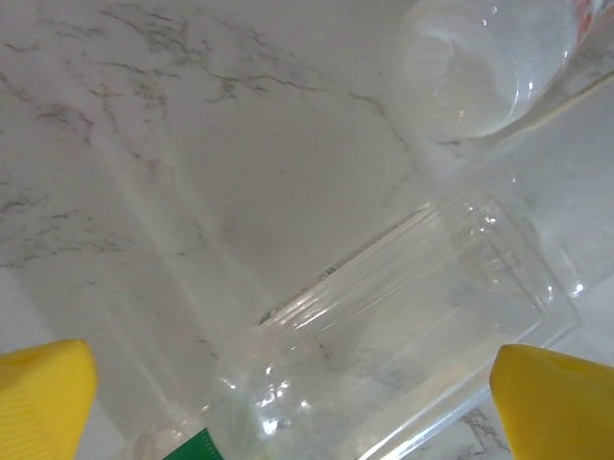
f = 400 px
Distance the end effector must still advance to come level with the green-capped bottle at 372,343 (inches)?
2.4
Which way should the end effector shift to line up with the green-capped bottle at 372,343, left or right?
right
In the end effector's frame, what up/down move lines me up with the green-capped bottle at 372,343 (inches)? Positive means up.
-2.0
